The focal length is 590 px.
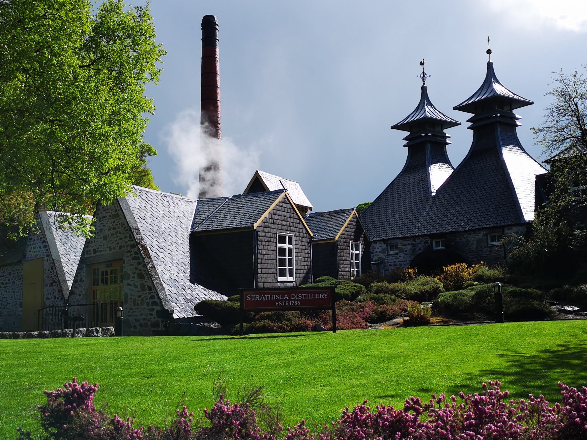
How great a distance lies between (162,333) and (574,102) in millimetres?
21960

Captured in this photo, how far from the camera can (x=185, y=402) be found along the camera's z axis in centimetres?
697

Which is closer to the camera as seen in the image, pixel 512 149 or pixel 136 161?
pixel 136 161

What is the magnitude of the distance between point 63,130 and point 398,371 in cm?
1323

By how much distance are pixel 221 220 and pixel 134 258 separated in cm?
417

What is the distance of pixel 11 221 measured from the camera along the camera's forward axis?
1290 inches

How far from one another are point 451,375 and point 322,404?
2.23 meters

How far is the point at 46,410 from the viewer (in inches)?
195

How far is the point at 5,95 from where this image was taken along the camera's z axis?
53.7 feet

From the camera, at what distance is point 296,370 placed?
29.7ft

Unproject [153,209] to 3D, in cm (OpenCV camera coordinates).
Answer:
(-543, -43, 2330)

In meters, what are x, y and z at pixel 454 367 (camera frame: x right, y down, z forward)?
(2.36, 2.16, 8.58)

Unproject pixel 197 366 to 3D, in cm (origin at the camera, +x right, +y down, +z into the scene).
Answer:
(-155, 239, 981)

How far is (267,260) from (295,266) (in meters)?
1.88

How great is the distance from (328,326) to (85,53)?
1200cm

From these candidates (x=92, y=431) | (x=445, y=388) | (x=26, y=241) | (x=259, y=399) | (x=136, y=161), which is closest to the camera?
(x=92, y=431)

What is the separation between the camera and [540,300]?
18637 mm

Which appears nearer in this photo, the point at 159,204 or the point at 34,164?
the point at 34,164

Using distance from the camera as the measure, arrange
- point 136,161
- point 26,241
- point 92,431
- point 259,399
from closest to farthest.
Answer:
point 92,431 < point 259,399 < point 136,161 < point 26,241

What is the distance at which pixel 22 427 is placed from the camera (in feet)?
20.7

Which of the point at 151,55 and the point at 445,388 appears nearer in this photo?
the point at 445,388

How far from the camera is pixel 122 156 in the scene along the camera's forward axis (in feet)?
64.0

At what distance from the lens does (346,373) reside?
8504 millimetres
